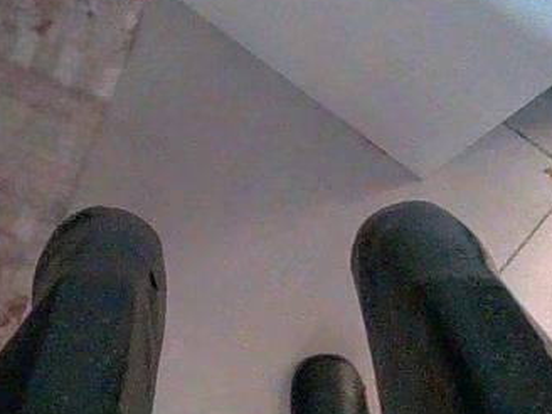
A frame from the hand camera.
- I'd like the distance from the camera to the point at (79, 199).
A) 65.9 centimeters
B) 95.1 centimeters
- A
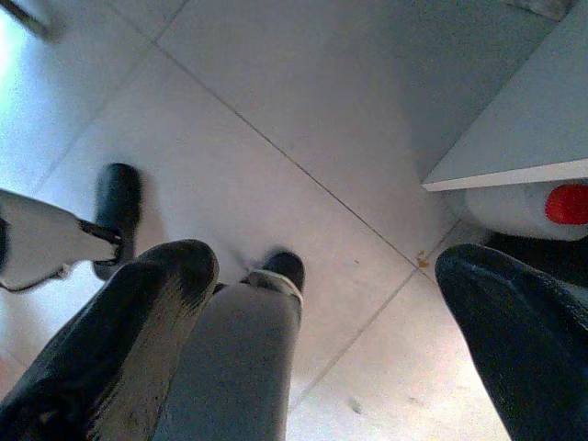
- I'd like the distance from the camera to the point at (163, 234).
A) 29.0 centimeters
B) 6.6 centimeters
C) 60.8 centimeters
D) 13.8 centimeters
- C
